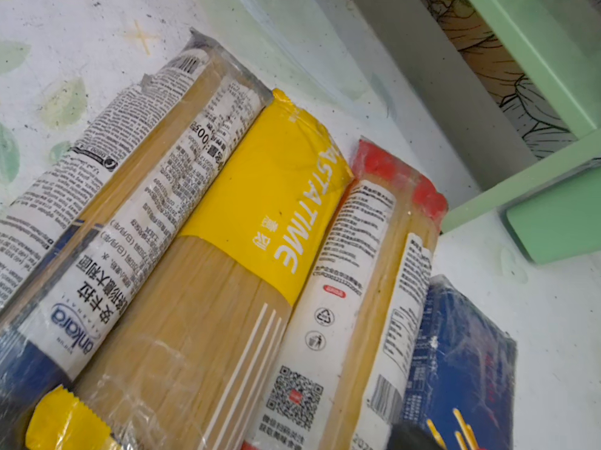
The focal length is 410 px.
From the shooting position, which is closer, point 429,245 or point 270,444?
point 270,444

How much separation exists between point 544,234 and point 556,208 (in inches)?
0.99

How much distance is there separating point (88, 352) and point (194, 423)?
55 mm

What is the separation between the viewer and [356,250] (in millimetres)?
280

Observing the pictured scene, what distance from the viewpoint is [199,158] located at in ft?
0.782

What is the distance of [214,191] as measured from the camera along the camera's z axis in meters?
0.242

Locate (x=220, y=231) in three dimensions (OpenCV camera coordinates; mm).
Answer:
(-46, 4, 225)

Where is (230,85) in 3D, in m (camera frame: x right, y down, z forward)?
(-0.049, -0.089, 0.275)

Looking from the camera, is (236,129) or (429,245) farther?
(429,245)

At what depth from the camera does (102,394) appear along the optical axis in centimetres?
16.0

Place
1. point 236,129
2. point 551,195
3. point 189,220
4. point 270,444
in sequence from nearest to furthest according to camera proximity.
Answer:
point 270,444, point 189,220, point 236,129, point 551,195

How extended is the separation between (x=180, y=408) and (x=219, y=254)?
0.250 feet

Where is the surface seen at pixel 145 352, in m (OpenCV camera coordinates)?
(-0.069, 0.054, 0.173)

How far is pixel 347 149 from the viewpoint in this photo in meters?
0.372

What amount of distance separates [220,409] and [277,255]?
0.085 meters

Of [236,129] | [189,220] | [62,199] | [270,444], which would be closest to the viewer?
[62,199]

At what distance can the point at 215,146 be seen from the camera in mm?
250

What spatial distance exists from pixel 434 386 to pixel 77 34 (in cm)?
31.0

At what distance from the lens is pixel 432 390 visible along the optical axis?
10.36 inches

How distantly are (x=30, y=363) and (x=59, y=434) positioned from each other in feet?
0.098

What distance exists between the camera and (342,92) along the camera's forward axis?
404 mm

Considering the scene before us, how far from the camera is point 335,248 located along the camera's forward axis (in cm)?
27.8
